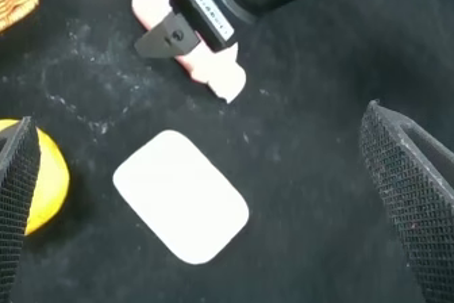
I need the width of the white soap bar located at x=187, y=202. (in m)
I'd put it at 0.062 m.

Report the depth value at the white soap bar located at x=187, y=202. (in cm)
Close to 29.6 cm.

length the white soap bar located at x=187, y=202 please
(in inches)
I'd put the white soap bar located at x=187, y=202 at 3.4 in.

